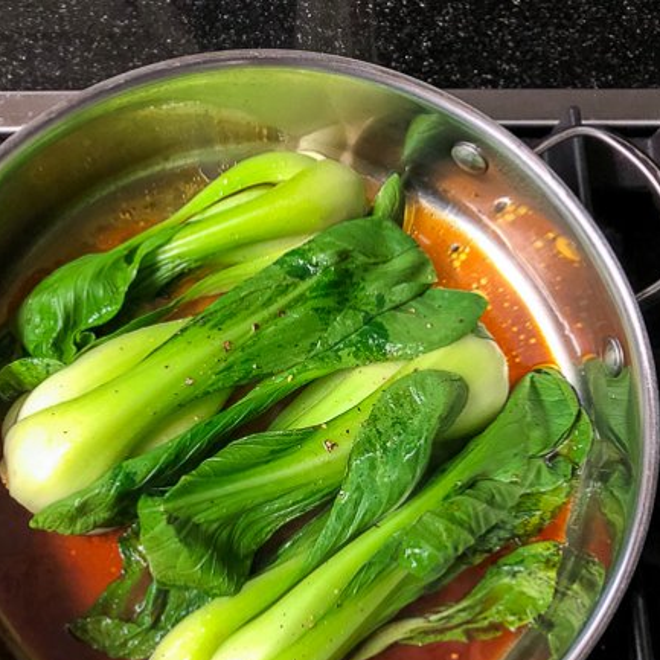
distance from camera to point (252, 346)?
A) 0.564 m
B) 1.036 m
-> A) 0.564 m
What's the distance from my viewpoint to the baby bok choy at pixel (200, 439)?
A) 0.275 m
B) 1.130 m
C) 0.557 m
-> C) 0.557 m
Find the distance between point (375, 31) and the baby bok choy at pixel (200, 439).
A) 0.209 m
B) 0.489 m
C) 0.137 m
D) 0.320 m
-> A) 0.209 m
